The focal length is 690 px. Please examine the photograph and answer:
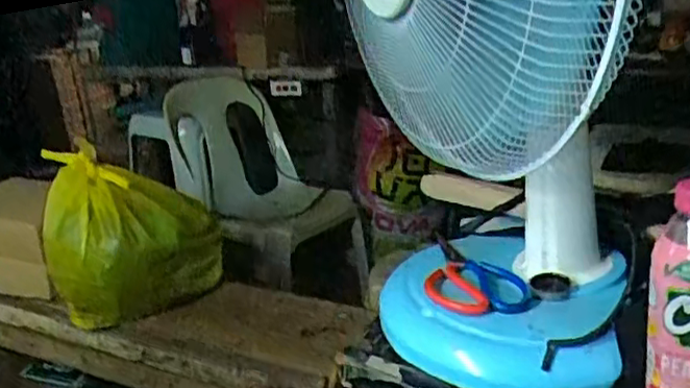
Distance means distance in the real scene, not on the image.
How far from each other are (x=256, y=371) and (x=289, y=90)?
60.87 inches

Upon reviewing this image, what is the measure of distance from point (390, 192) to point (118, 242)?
114.2cm

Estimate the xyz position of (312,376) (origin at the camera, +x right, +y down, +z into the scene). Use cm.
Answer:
(-4.8, 26.4, 100.6)

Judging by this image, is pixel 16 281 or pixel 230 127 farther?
pixel 230 127

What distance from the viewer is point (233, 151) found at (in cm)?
231.3

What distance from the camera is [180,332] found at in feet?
3.830

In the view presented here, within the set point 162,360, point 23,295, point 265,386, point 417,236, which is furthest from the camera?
point 417,236

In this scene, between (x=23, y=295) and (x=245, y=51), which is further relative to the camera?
(x=245, y=51)

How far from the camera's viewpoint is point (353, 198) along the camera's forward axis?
2.222 meters

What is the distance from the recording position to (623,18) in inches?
16.85

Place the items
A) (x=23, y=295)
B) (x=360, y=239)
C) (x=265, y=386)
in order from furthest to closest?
(x=360, y=239) > (x=23, y=295) > (x=265, y=386)

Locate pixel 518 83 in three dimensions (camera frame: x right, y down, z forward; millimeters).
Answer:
(119, -76, 476)

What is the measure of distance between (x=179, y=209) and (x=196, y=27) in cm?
157.7

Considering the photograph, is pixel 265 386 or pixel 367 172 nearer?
pixel 265 386

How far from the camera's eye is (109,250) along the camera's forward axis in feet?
3.641

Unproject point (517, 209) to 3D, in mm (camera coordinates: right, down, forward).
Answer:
(209, 18, 841)

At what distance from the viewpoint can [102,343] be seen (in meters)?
1.207

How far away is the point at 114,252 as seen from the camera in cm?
111.2

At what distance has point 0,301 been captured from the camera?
1.324 meters

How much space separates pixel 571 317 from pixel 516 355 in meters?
0.090

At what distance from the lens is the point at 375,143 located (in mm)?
2050

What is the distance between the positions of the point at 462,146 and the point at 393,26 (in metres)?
0.115

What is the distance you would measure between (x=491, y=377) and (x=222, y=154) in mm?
1767
